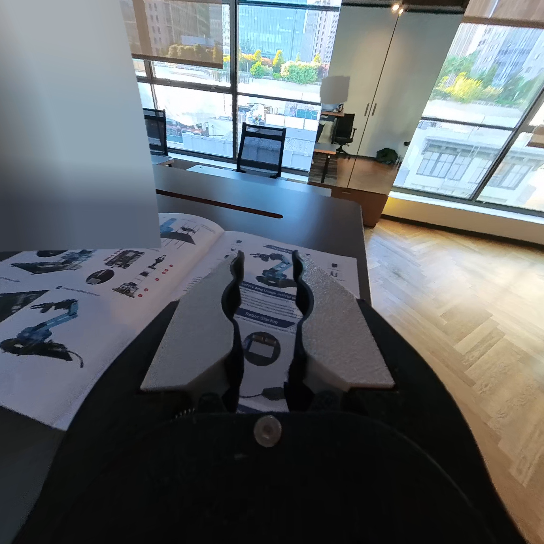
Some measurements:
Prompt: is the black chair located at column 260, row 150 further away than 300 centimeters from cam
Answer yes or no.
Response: No

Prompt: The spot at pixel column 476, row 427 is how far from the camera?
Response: Approximately 115.6 centimeters

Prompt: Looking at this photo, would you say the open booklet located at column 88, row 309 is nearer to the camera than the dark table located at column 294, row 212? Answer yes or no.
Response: Yes

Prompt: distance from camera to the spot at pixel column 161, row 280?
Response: Approximately 25.5 centimeters

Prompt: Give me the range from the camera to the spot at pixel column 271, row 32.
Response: Approximately 258.2 centimeters

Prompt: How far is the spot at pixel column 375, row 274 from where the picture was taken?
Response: Approximately 211.7 centimeters

